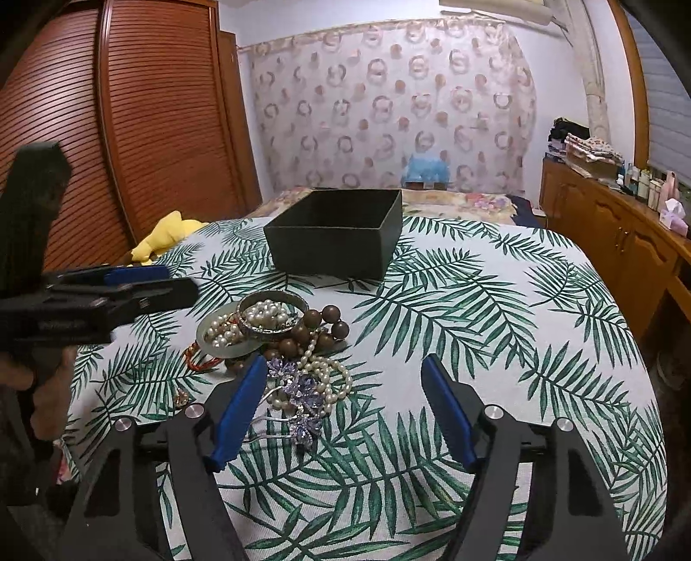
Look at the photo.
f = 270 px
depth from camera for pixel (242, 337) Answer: Pixel (242, 337) is at a depth of 202 millimeters.
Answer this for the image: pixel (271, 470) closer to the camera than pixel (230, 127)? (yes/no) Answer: Yes.
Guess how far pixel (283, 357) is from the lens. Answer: Pixel (283, 357) sits 185 millimeters from the camera.
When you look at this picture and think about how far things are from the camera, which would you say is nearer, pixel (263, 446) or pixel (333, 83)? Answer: Out of pixel (263, 446) and pixel (333, 83), closest to the camera is pixel (263, 446).
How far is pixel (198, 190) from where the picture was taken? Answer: Pixel (198, 190) sits 1076 millimeters from the camera.
